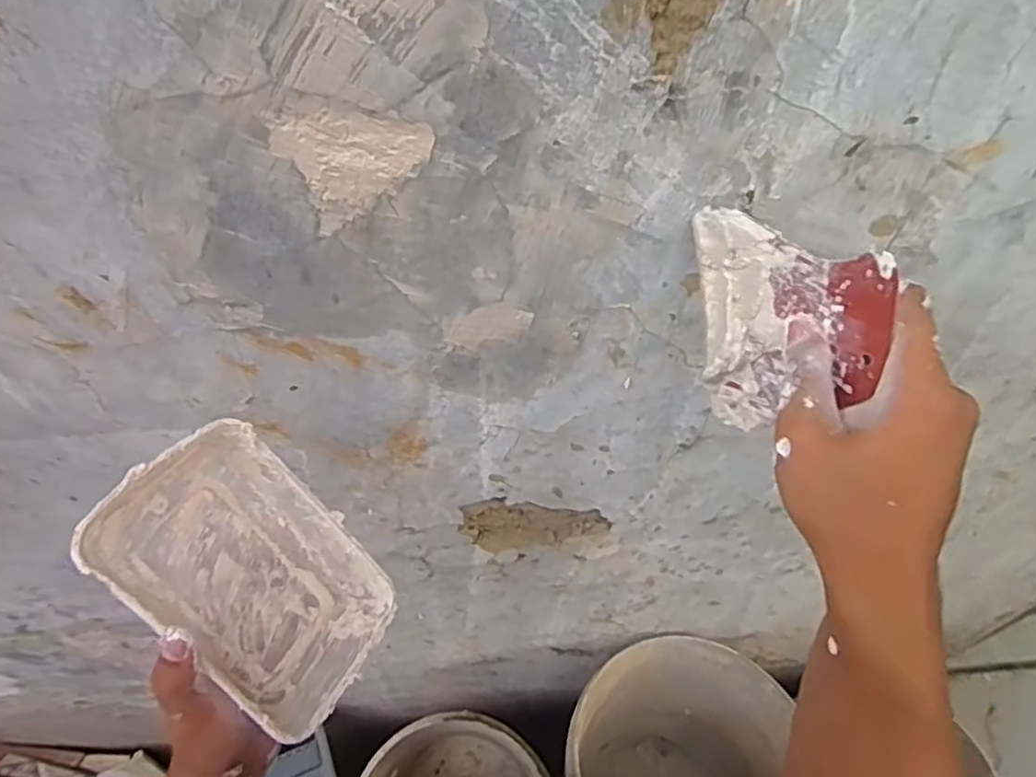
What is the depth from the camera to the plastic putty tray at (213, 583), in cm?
39.5
